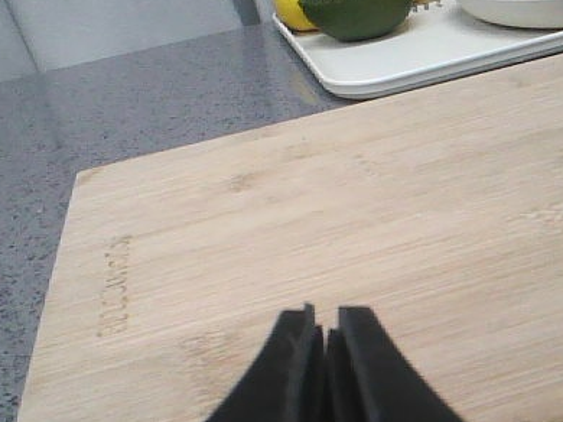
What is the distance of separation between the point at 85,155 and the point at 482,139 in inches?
9.68

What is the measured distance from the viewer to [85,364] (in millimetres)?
224

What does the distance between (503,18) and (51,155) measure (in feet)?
1.026

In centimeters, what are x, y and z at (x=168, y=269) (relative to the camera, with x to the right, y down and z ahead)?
(-4.2, 2.1, 26.5)

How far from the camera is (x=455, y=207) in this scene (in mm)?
262

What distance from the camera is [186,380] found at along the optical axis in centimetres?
20.7

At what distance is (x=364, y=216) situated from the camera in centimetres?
27.0

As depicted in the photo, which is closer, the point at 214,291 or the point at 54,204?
the point at 214,291

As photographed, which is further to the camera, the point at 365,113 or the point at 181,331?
the point at 365,113

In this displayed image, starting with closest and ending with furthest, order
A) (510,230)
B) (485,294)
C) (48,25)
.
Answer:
(485,294) → (510,230) → (48,25)

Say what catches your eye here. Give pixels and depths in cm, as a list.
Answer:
- wooden cutting board (439, 250): 23.9 cm

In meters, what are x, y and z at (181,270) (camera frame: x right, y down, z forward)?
(-0.036, 0.022, 0.262)

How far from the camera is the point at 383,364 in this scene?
9.9cm

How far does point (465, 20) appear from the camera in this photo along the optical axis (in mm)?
532

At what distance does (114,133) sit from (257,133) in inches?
5.38

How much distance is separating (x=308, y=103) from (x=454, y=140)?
0.149 m

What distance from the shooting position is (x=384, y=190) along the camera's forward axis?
0.286m

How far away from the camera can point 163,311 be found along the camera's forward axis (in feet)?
0.790
